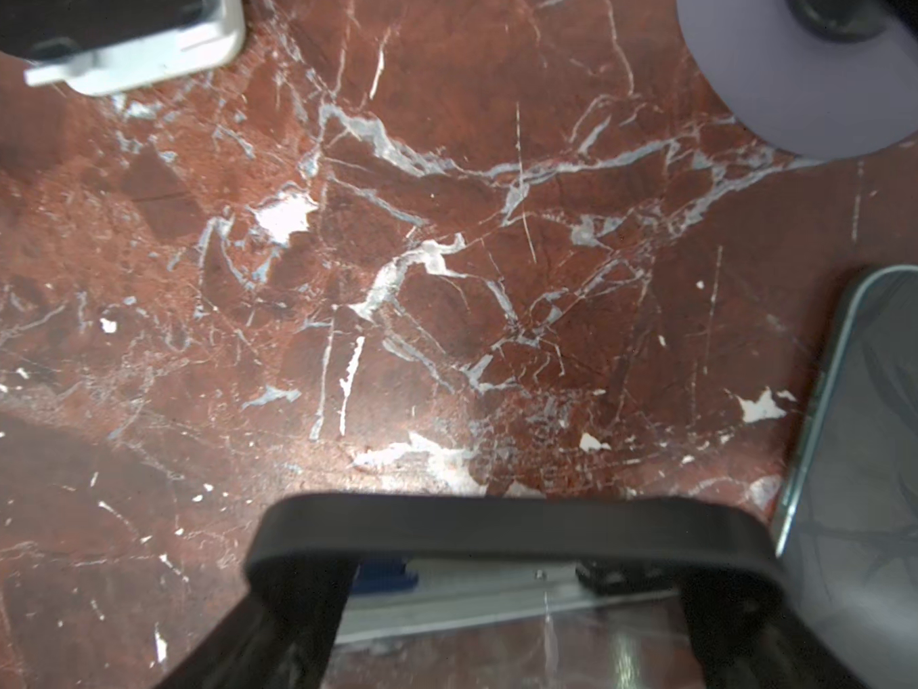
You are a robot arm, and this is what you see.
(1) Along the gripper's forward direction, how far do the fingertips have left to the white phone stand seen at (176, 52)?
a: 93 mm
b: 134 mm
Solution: a
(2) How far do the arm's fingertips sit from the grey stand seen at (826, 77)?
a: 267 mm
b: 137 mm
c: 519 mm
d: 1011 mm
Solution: b
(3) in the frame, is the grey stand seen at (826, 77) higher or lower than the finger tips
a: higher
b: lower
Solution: a
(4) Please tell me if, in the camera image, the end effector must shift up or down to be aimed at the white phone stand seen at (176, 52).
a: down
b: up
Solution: b
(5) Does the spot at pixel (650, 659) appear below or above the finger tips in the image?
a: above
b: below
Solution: b
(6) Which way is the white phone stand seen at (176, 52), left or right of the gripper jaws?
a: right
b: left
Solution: b
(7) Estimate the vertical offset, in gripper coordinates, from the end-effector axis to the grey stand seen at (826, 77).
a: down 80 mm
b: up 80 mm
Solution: b
